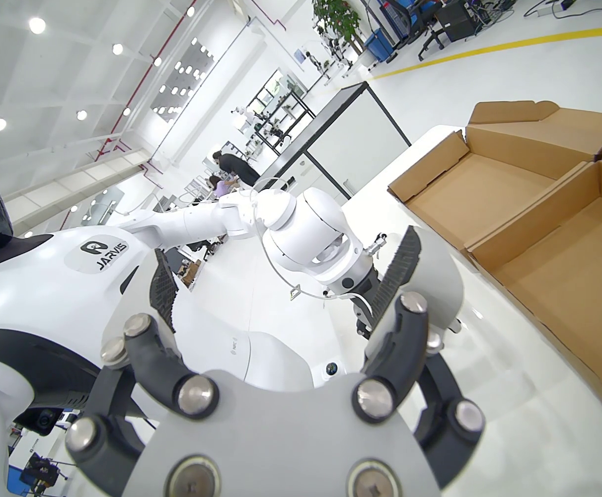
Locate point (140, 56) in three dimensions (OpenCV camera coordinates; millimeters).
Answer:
(-3139, -3753, 4077)

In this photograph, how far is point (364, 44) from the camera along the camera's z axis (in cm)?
399.5

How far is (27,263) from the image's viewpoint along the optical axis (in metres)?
0.287

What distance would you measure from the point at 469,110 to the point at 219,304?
3.474m

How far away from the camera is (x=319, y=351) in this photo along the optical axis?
1.467 metres

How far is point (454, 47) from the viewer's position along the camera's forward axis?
273.8cm

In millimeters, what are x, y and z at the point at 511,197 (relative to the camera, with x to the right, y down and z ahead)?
(394, -95, 438)

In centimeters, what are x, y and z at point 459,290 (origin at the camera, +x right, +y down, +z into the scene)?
(5.3, 1.5, 8.2)

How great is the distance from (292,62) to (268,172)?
5036 mm

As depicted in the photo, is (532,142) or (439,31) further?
(439,31)

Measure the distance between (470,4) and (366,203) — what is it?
3.520 meters

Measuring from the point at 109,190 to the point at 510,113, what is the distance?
715.7cm

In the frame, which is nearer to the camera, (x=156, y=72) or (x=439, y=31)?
(x=439, y=31)

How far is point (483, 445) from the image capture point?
0.277 meters

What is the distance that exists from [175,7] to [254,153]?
3084 millimetres

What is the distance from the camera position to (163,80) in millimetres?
4843

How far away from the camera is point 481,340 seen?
34.6cm

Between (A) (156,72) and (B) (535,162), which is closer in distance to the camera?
(B) (535,162)

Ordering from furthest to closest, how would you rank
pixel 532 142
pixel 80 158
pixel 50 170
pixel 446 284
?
pixel 80 158 → pixel 50 170 → pixel 532 142 → pixel 446 284

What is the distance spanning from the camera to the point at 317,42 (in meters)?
4.472

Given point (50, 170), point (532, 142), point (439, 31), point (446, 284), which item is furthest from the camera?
point (50, 170)

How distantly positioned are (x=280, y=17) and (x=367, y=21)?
1766 millimetres

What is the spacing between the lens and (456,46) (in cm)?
273.3
